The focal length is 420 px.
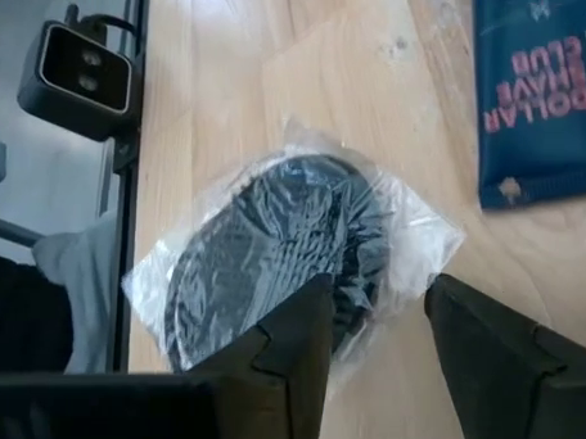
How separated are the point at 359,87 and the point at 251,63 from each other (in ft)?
0.205

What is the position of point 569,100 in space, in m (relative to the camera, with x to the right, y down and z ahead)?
(0.060, -0.026, 0.084)

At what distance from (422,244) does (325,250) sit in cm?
2.8

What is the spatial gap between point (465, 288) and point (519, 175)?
29 mm

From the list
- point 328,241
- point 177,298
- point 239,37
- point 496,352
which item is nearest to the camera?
point 496,352

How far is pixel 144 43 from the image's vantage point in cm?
25.5

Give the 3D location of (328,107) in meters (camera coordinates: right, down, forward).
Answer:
(0.013, -0.039, 0.144)

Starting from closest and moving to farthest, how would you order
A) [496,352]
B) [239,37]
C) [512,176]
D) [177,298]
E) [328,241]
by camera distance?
1. [496,352]
2. [512,176]
3. [328,241]
4. [177,298]
5. [239,37]

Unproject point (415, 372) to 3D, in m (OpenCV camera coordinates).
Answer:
(0.031, 0.038, 0.101)

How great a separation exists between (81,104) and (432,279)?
0.644 feet

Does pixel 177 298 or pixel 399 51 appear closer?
pixel 399 51

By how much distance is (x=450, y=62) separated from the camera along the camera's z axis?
0.117 meters

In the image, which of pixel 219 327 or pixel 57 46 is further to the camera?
pixel 57 46

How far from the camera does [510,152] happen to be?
9.1cm

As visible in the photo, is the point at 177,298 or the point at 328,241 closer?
the point at 328,241

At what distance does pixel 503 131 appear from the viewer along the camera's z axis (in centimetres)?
9.3

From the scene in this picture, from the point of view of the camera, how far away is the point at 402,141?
0.121 meters

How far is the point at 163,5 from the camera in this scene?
0.250 meters

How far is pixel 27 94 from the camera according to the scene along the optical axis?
21.0cm

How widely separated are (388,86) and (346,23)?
0.037 metres

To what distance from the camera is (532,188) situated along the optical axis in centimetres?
8.8

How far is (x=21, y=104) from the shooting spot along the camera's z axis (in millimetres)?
214

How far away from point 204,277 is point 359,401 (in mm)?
68
